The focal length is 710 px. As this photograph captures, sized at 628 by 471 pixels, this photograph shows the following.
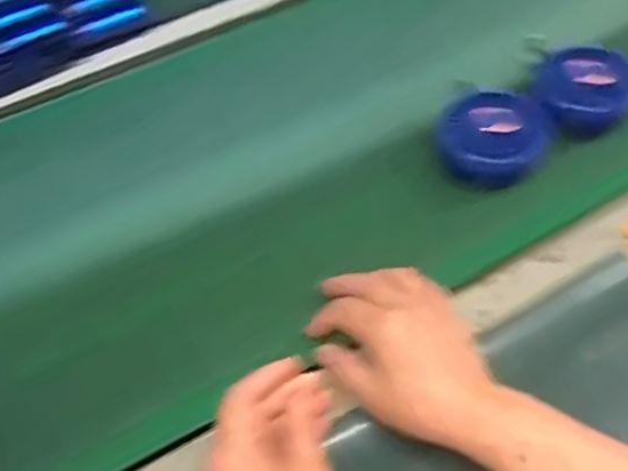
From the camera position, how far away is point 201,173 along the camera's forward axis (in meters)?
0.771

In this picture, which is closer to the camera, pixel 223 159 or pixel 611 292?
pixel 611 292

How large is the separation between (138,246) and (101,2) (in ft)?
0.855

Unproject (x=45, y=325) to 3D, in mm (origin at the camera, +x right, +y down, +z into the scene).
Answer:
(-254, 85, 666)

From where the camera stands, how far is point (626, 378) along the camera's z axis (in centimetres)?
48.5

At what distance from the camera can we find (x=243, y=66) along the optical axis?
30.46 inches

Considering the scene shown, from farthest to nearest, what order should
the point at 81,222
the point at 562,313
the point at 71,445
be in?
the point at 81,222
the point at 71,445
the point at 562,313

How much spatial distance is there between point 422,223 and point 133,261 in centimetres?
31.0

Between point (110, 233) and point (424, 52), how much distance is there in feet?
1.237

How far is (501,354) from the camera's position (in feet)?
1.581

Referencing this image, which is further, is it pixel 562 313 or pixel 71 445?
pixel 71 445

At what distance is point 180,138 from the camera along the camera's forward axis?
765 millimetres

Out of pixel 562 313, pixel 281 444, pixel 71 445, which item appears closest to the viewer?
pixel 281 444

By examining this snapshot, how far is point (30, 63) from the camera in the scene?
0.719m

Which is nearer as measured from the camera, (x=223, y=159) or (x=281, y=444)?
(x=281, y=444)

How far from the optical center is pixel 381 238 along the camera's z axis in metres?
0.779

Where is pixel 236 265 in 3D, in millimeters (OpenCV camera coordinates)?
(-84, 33, 770)

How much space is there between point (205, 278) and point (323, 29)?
295mm

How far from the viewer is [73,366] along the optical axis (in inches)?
26.23

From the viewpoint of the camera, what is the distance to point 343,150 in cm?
78.2

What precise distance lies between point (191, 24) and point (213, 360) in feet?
1.185

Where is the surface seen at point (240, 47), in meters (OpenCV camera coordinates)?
(-0.079, -0.204, 0.771)

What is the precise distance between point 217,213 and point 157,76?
16.1cm
